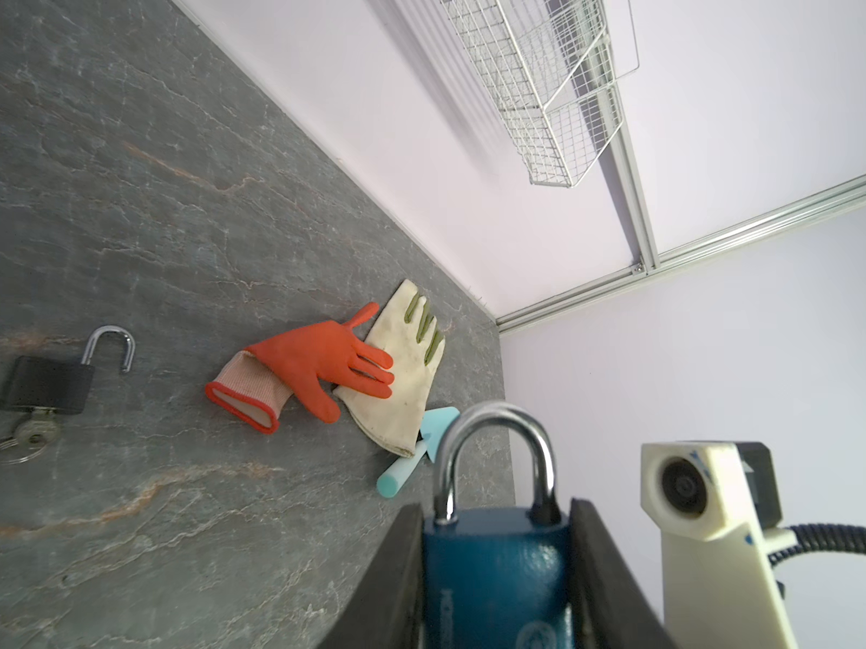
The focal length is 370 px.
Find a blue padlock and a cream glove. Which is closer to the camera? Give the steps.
Blue padlock: at (494, 553), depth ≈ 8.0 cm
Cream glove: at (404, 332), depth ≈ 53.6 cm
Compare the depths: 8.0 < 53.6
Closer to the camera: blue padlock
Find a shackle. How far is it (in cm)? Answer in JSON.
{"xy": [494, 413], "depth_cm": 9.0}
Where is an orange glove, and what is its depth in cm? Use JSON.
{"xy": [314, 352], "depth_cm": 36.7}
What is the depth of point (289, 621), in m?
0.30
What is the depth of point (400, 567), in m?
0.07
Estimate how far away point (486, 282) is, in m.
0.85
